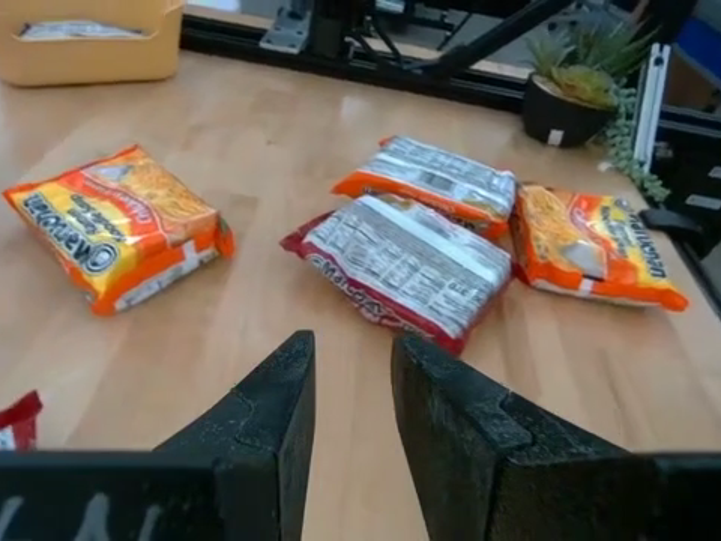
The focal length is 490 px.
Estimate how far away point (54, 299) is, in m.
0.30
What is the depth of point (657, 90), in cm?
52.8
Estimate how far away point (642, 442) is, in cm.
28.1
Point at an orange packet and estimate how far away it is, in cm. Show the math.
Pixel: (416, 172)
Edges: (366, 164), (512, 207)
Span in the image = √((512 − 366)² + (207 − 164)²) = 152 px
Physical span ≈ 12.2 cm
Depth = focal length × physical span / span in the image = 490 × 12.2 / 152 = 39.3 cm
